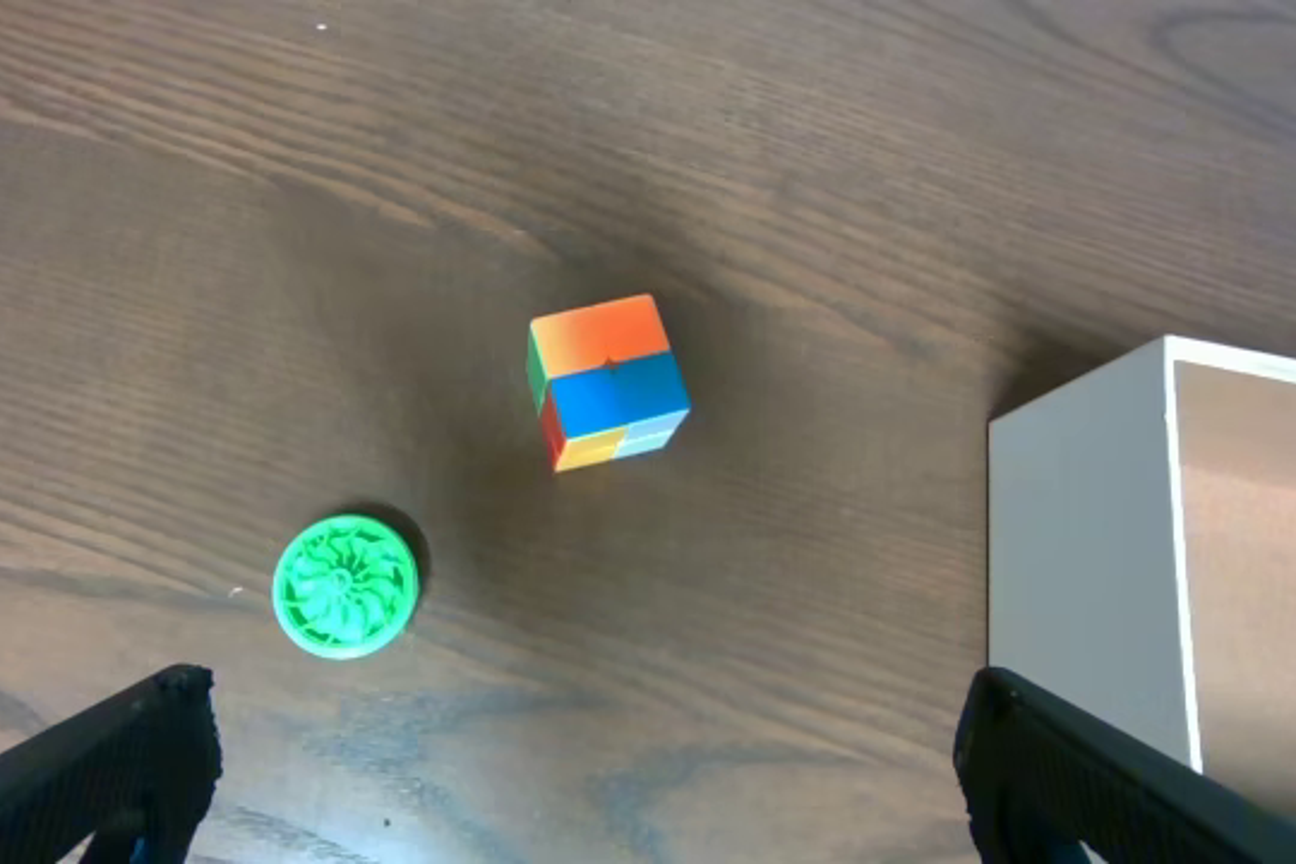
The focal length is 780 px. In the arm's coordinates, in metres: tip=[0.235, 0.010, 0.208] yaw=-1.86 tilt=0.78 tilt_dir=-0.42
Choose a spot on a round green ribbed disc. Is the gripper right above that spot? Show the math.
Round green ribbed disc: at (344, 584)
Going straight down, the gripper lands at: (504, 696)
Error right in the picture ≈ -0.060 m
Error up in the picture ≈ 0.037 m
Picture right, in the arm's axes = (cos(yaw), sin(yaw)) = (cos(-1.86), sin(-1.86)) = (-0.285, -0.958)
Picture up, in the arm's axes = (-sin(yaw), cos(yaw)) = (0.958, -0.285)
Move = error right × picture right + error up × picture up = -0.060 × (-0.285, -0.958) + 0.037 × (0.958, -0.285) = (0.053, 0.047) m
Goal = tip + move = (0.235, 0.010) + (0.053, 0.047) = (0.288, 0.057) m
Distance to move = √(0.053² + 0.047²) = 0.071 m
Lined up (within 0.02 m)? 0.071 ≥ 0.02, so no
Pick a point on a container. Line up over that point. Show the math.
Container: at (1090, 558)
Going straight down, the gripper lands at: (504, 696)
Error right in the picture ≈ 0.205 m
Error up in the picture ≈ 0.047 m
Picture right, in the arm's axes = (cos(yaw), sin(yaw)) = (cos(-1.86), sin(-1.86)) = (-0.285, -0.958)
Picture up, in the arm's axes = (-sin(yaw), cos(yaw)) = (0.958, -0.285)
Move = error right × picture right + error up × picture up = 0.205 × (-0.285, -0.958) + 0.047 × (0.958, -0.285) = (-0.013, -0.210) m
Goal = tip + move = (0.235, 0.010) + (-0.013, -0.210) = (0.222, -0.200) m
Distance to move = √((-0.013)² + (-0.210)²) = 0.210 m
Already lined up (within 0.02 m)? 0.210 ≥ 0.02, so no
